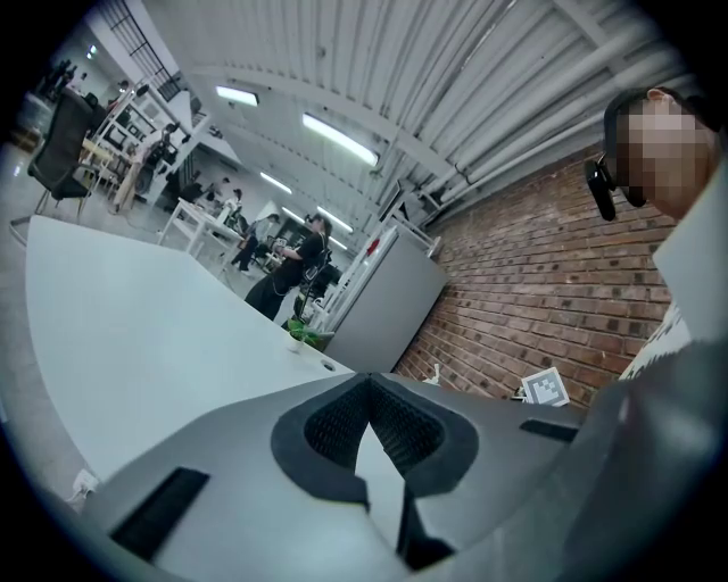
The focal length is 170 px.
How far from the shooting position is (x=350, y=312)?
3.500ft

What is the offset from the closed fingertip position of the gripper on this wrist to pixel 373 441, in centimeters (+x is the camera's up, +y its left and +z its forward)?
(-31.1, -1.0, 21.8)

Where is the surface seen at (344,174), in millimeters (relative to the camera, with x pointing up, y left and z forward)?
(2486, 473, 3306)

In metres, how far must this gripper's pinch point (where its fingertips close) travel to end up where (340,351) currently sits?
1.028

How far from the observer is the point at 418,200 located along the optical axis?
2.282 m

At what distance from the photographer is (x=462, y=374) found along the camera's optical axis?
72.3cm

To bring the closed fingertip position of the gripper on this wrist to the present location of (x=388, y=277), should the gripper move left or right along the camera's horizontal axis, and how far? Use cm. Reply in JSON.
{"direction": "right", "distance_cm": 14.0}

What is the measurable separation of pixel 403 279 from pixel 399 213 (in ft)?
5.565

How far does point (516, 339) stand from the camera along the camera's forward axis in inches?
22.72

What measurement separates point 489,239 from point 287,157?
4734 millimetres

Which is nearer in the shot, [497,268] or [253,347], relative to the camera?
[253,347]

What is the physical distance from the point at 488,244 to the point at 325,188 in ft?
13.968

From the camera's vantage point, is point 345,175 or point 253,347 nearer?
point 253,347

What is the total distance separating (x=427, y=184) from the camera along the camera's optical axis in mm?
2357

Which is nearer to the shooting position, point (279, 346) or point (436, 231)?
point (279, 346)

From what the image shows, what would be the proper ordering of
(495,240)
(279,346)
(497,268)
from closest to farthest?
(279,346), (497,268), (495,240)

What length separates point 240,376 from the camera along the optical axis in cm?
26.8

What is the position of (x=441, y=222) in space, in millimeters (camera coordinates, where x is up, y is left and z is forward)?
(977, -1111, 2300)

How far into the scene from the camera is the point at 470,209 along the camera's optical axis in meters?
1.680

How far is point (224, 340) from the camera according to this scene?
32.1cm

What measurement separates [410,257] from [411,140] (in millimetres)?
1708

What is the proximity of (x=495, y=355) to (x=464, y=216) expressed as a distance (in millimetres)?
1677

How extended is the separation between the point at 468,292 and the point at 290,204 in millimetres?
4955

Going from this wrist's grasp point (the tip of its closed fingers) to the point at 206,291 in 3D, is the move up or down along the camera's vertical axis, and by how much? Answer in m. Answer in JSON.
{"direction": "up", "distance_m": 0.045}

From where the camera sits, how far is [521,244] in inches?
31.39

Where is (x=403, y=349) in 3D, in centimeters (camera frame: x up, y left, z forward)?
(-42.8, -26.2, 115.5)

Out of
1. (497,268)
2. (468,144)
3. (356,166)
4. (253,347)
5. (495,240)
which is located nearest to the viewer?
(253,347)
